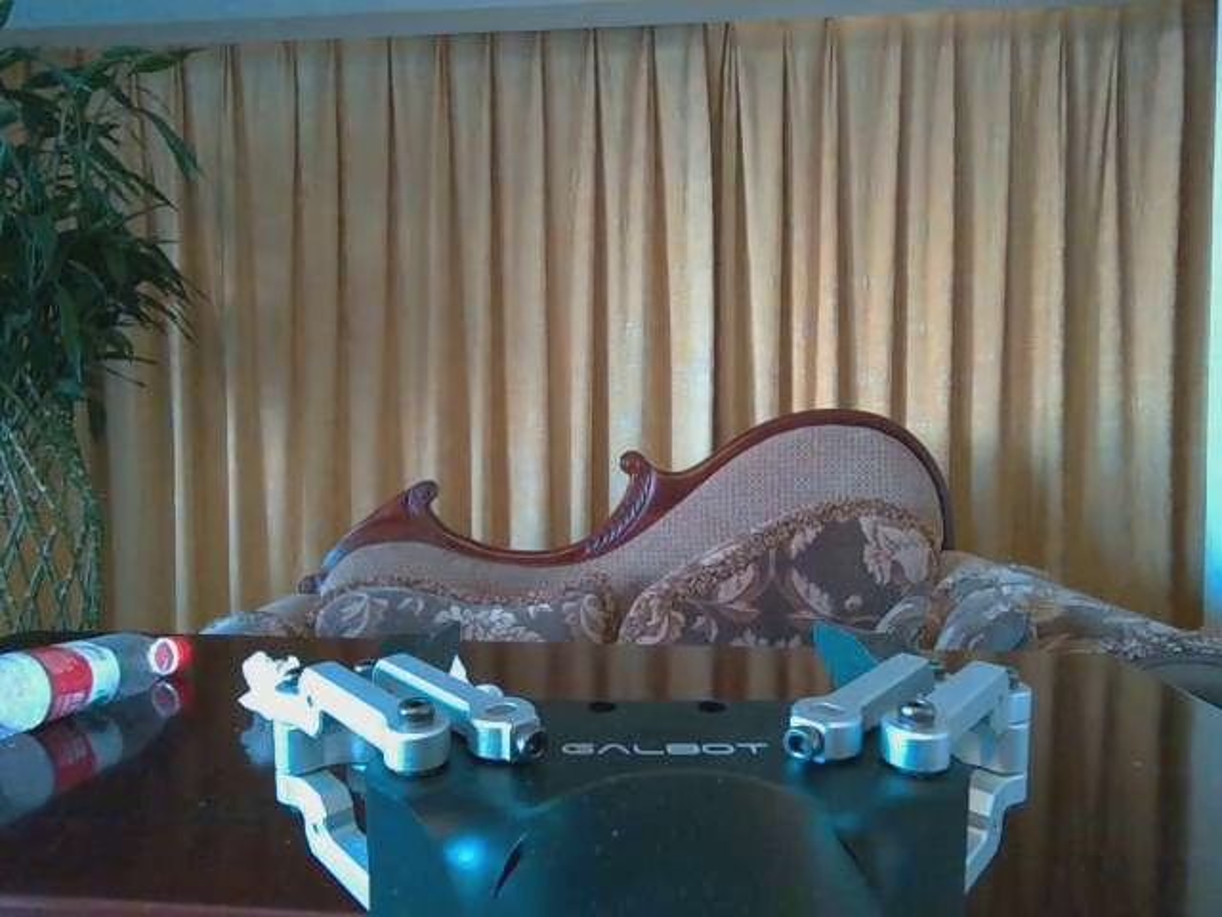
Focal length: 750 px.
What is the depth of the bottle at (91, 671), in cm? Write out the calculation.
Actual span ≈ 5.2 cm
Edge pixels: (86, 640), (98, 704)
Span in the image = √((98 − 86)² + (704 − 640)²) = 65 px
Depth = focal length × actual span ÷ span in the image = 750 × 5.2 ÷ 65 = 60.0 cm
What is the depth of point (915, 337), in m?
2.452
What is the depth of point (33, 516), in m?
1.911
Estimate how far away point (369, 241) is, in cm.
254.4
